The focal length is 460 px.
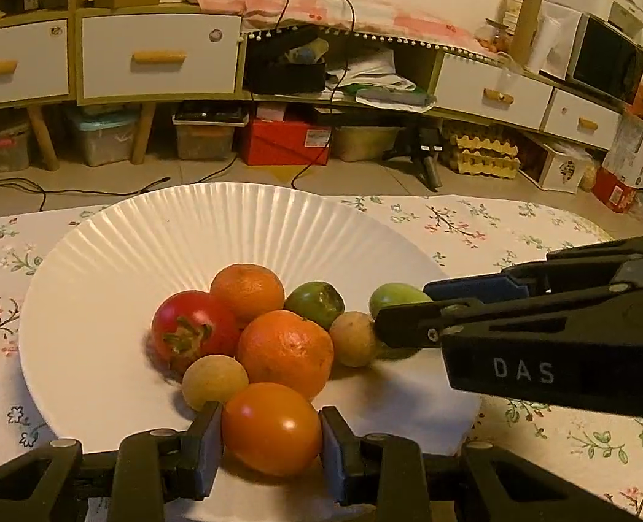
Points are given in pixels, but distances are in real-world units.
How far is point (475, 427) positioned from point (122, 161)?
1.103 m

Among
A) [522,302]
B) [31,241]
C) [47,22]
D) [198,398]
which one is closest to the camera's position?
[522,302]

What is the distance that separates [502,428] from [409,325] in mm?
92

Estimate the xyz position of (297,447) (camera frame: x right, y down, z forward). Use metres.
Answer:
(-0.006, 0.056, 0.129)

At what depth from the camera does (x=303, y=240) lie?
273 millimetres

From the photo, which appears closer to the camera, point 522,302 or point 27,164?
point 522,302

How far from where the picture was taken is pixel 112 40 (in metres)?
0.858

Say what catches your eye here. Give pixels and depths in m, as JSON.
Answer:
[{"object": "dark green tomato", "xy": [313, 302], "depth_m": 0.213}, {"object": "orange tomato", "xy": [271, 428], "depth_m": 0.130}, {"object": "red tomato", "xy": [191, 329], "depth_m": 0.179}, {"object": "white ribbed plate", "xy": [221, 222], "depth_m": 0.265}]

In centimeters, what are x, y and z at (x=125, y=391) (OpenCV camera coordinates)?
(-7.8, 5.2, 16.7)

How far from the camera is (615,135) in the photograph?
1.537 m

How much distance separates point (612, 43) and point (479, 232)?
1450 millimetres

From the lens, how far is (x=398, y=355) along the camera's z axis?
0.215 meters

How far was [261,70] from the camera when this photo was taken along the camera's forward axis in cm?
102.8

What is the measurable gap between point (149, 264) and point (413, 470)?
18.9 centimetres

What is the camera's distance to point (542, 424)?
8.75 inches

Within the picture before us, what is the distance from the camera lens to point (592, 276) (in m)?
0.165

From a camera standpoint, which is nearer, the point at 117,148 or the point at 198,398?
the point at 198,398

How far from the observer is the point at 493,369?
0.413ft
